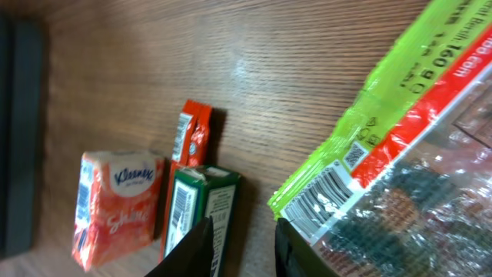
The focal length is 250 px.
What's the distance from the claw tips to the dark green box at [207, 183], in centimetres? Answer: roughly 4.3 cm
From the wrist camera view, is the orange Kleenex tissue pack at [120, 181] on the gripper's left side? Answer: yes
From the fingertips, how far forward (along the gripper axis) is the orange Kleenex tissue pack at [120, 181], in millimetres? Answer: roughly 61 mm
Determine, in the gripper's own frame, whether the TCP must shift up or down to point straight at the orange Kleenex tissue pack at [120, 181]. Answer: down
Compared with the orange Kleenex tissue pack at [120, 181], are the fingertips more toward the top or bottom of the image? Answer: bottom
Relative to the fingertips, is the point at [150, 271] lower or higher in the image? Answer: lower
